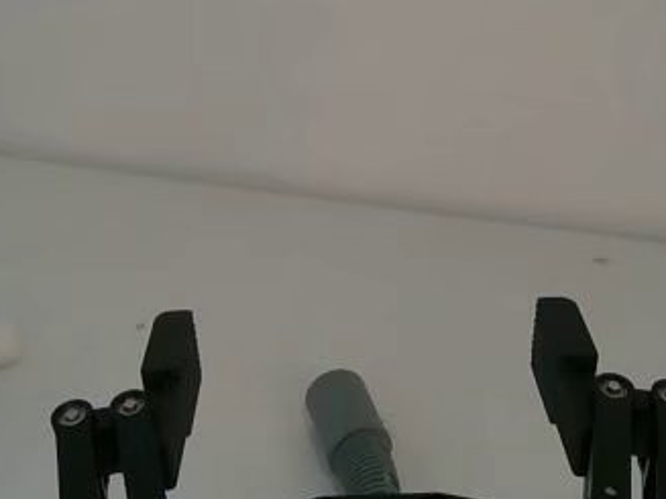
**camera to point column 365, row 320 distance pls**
45.5 cm

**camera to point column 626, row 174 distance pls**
52.4 cm

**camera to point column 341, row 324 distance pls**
45.1 cm

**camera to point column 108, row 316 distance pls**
44.9 cm

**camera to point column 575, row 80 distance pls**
49.0 cm

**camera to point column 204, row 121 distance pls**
55.8 cm

